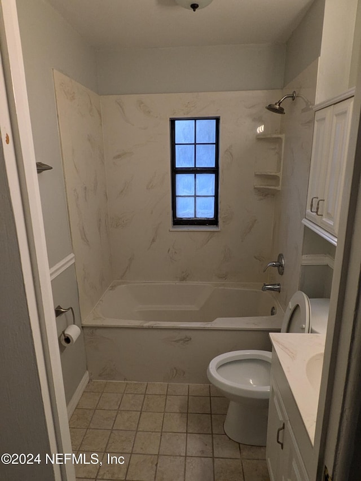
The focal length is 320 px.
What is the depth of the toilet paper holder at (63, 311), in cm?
188.8
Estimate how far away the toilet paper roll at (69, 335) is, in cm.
191.9
